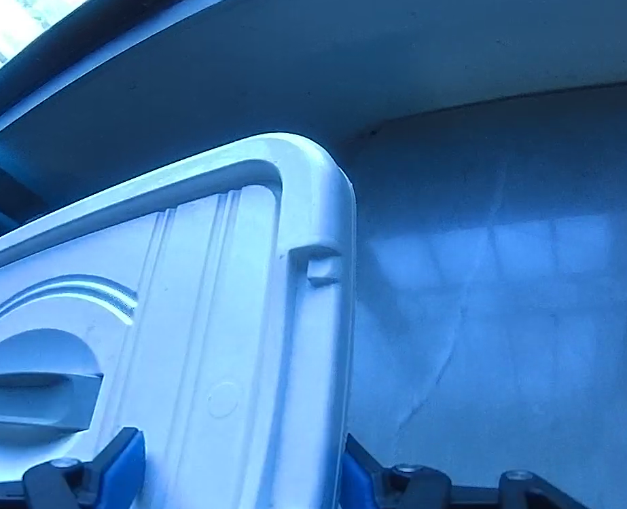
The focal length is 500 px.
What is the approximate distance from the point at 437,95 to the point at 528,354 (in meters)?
0.36

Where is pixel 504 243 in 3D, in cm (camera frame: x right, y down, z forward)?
(18.1, -1.5, 46.0)

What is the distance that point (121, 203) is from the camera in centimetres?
20.8

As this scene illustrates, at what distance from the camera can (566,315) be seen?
0.39 metres

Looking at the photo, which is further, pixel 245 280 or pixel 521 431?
pixel 521 431

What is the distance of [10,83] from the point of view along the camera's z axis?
774 mm

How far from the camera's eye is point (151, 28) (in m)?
0.60

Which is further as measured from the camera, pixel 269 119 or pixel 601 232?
pixel 269 119

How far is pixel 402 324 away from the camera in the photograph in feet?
1.50

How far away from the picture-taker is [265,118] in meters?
0.69

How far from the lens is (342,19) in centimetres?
55.1

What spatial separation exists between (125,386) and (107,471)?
64 millimetres

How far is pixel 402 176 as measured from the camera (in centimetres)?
57.1

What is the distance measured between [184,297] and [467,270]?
34.7 centimetres

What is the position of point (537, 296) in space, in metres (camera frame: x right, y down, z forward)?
(0.196, 0.031, 0.413)

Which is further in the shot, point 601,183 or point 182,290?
point 601,183

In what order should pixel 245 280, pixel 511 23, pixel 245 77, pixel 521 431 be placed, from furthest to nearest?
1. pixel 245 77
2. pixel 511 23
3. pixel 521 431
4. pixel 245 280

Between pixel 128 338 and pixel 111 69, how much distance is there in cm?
59.4

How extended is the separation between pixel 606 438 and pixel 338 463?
1.010ft

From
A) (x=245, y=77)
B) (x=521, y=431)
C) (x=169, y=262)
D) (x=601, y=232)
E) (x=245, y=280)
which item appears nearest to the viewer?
(x=245, y=280)

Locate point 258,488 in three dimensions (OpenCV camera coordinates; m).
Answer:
(-0.012, 0.054, 0.108)

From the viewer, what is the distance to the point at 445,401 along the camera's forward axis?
0.40m

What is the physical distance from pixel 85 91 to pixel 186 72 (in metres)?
0.17
